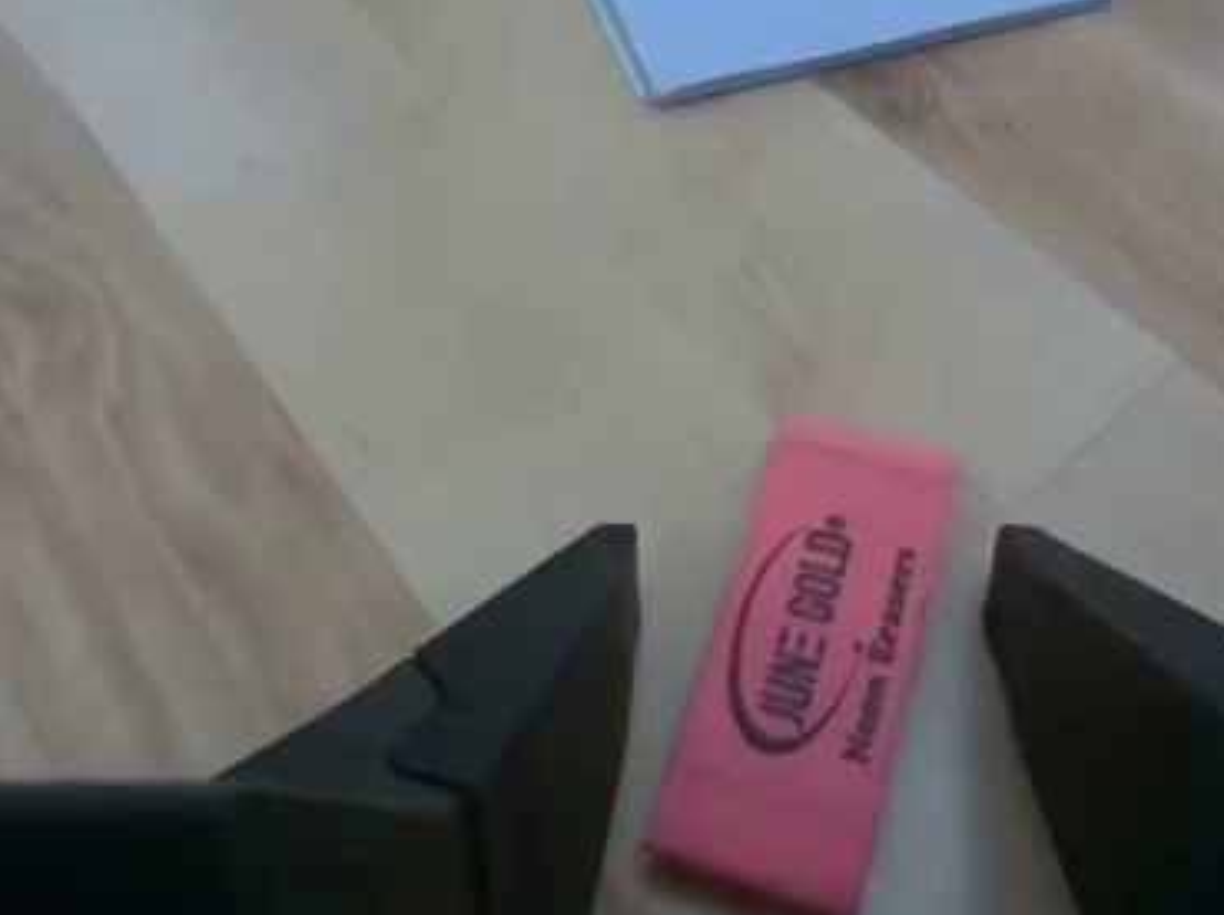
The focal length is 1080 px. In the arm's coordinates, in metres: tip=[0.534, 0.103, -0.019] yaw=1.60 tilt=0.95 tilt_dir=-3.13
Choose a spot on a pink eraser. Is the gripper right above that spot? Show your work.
Pink eraser: at (820, 674)
Where the gripper would land: (821, 561)
Error right in the picture ≈ -0.001 m
Error up in the picture ≈ -0.014 m
Picture right, in the arm's axes = (cos(yaw), sin(yaw)) = (cos(1.60), sin(1.60)) = (-0.029, 1.000)
Picture up, in the arm's axes = (-sin(yaw), cos(yaw)) = (-1.000, -0.029)
Move = error right * picture right + error up * picture up = -0.001 * (-0.029, 1.000) + (-0.014) * (-1.000, -0.029) = (0.014, -0.001) m
New position = tip + move = (0.534, 0.103) + (0.014, -0.001) = (0.548, 0.102) m
Length of the move = sqrt(0.014^2 + (-0.001)^2) = 0.014 m
Lined up (within 0.02 m)? 0.014 < 0.02, so yes
